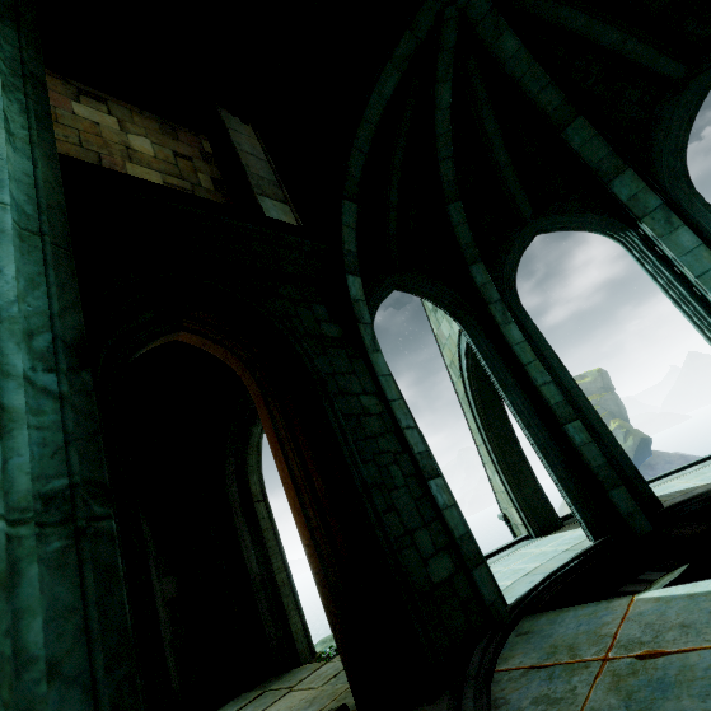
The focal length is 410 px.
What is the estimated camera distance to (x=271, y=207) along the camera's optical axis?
615 centimetres

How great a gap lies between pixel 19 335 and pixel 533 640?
18.5 feet

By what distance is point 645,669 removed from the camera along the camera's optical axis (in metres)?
3.26

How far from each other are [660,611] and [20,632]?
5293mm

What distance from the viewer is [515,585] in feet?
22.0

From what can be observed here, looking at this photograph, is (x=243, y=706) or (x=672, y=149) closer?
(x=243, y=706)

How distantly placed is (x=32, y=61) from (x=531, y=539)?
37.4ft

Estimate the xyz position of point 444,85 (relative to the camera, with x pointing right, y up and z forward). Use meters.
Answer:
(1.51, 4.64, 6.98)

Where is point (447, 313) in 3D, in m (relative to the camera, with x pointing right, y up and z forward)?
(1.98, 0.93, 8.96)

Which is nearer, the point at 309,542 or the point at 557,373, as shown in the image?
the point at 309,542

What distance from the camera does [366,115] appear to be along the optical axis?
21.6ft

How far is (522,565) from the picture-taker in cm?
785

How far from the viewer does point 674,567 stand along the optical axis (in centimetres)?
607

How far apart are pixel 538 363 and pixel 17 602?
8.33 metres

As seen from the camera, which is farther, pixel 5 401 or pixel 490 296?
pixel 490 296

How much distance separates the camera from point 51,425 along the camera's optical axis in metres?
0.66

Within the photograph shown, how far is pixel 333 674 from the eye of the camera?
6122 mm

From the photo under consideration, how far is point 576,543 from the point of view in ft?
25.1

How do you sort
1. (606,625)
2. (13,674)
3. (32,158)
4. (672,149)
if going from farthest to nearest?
1. (672,149)
2. (606,625)
3. (32,158)
4. (13,674)

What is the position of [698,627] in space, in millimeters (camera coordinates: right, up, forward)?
(2803, -2225, 3514)

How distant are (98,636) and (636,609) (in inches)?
211

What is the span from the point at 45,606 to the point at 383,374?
596 cm

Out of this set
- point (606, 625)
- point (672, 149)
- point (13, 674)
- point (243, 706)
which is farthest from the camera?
point (672, 149)
